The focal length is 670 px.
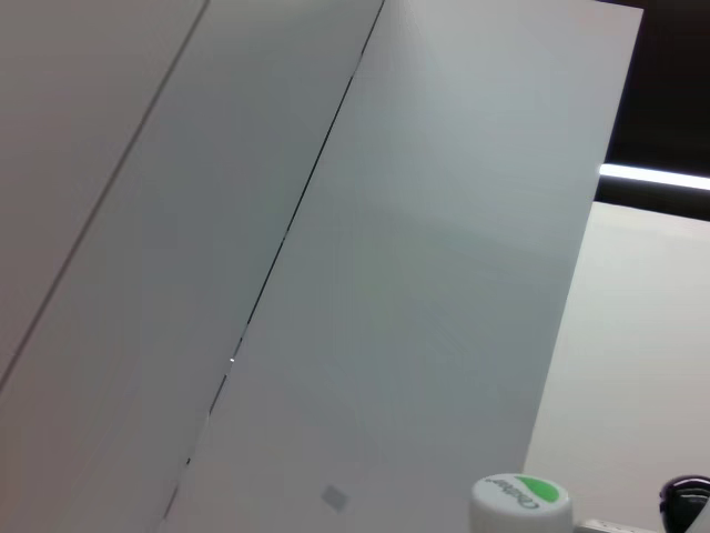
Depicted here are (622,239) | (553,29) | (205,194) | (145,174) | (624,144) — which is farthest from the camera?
(624,144)

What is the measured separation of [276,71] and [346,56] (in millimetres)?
222

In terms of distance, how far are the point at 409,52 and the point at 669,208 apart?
2.68 metres

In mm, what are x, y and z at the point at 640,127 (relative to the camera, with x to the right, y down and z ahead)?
(1411, -684, 3286)

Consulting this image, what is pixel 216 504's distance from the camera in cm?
81.9

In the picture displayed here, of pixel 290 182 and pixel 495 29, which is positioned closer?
pixel 290 182

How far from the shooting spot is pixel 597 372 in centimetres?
258.0

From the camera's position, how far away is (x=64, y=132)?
1.637 ft

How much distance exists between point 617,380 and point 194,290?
220.5cm

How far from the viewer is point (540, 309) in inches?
33.87

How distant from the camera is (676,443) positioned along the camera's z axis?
95.88 inches

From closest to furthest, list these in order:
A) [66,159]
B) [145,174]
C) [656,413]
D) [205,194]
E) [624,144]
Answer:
[66,159], [145,174], [205,194], [656,413], [624,144]

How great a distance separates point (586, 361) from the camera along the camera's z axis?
2.60 meters

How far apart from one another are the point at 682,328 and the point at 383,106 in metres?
2.08

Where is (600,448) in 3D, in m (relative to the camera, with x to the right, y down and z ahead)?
(0.911, 0.644, 2.454)

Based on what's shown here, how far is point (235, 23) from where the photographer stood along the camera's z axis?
67.3cm

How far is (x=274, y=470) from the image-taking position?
0.83 m

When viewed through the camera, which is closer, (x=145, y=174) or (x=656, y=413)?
(x=145, y=174)

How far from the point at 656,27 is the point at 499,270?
2420 millimetres

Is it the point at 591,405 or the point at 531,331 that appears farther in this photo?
the point at 591,405

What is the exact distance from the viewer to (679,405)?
2491 mm

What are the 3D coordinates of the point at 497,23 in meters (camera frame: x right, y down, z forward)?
(0.225, -0.368, 1.021)

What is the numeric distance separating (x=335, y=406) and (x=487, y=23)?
0.61 m
